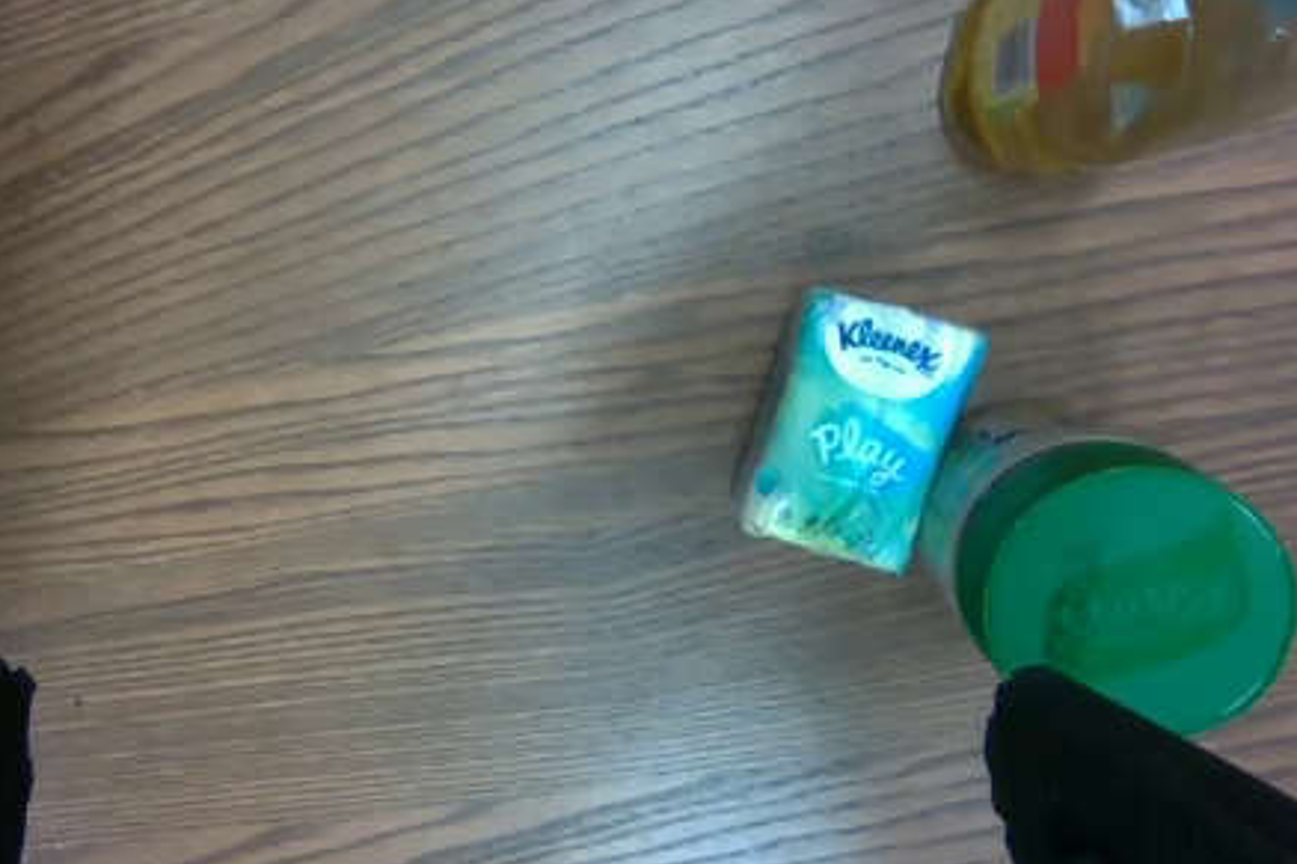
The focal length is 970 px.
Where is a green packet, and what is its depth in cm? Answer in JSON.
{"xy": [874, 375], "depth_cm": 26.9}
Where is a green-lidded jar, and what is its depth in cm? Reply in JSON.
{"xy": [1111, 568], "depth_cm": 21.3}
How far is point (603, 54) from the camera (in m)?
0.299
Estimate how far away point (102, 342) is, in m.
0.340
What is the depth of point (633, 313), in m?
0.307
